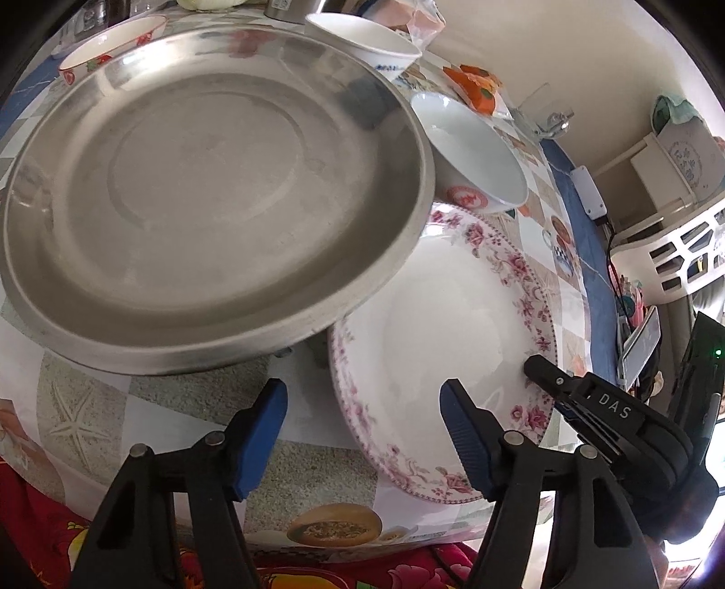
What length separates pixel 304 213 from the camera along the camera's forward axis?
0.410ft

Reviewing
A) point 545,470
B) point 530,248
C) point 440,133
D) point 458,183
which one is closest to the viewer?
point 545,470

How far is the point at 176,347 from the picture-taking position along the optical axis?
62 millimetres

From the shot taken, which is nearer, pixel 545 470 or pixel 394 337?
pixel 545 470

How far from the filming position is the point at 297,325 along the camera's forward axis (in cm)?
7.8

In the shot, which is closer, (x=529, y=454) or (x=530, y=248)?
(x=529, y=454)

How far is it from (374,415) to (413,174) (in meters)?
0.119

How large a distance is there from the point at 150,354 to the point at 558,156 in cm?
69.0

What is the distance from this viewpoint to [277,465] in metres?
0.113

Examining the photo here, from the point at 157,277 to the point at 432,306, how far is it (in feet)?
0.487

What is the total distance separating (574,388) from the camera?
127mm

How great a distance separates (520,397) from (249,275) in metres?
0.191

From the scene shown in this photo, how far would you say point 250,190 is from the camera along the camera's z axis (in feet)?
0.382

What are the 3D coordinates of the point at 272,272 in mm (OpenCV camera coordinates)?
(-38, -16, 112)

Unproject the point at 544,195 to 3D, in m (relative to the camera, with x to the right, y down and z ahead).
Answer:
(0.263, -0.167, 0.311)

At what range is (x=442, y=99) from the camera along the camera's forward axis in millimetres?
171

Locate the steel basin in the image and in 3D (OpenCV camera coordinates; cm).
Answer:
(204,190), at (-7.4, -5.7, 10.7)

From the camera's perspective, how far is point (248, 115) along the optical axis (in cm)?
12.6
